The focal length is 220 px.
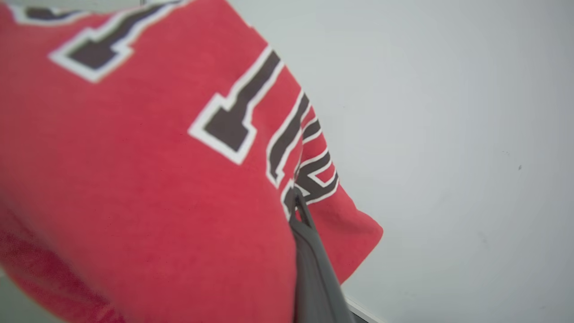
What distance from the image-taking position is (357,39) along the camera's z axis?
0.486 meters

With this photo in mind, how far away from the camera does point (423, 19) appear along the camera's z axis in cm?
40.5

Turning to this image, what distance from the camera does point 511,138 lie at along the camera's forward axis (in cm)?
37.4

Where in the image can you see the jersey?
(135, 179)

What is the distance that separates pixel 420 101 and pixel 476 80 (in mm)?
94

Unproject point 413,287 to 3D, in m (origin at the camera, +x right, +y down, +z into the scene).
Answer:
(0.328, 0.282, 0.554)

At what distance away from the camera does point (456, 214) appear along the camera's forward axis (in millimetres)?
457

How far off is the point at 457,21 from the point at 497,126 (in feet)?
0.668

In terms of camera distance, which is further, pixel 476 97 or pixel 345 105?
pixel 345 105

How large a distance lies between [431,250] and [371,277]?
18.9 cm

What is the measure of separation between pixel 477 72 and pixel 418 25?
0.469ft

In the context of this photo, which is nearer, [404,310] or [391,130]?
[391,130]

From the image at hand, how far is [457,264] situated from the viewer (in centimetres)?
47.9

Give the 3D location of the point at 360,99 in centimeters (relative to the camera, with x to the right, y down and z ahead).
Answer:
(17.5, -18.9, 51.8)

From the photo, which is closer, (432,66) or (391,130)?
(432,66)

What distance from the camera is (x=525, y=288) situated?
0.408 metres

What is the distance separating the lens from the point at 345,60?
20.25 inches

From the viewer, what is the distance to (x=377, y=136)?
0.516 metres
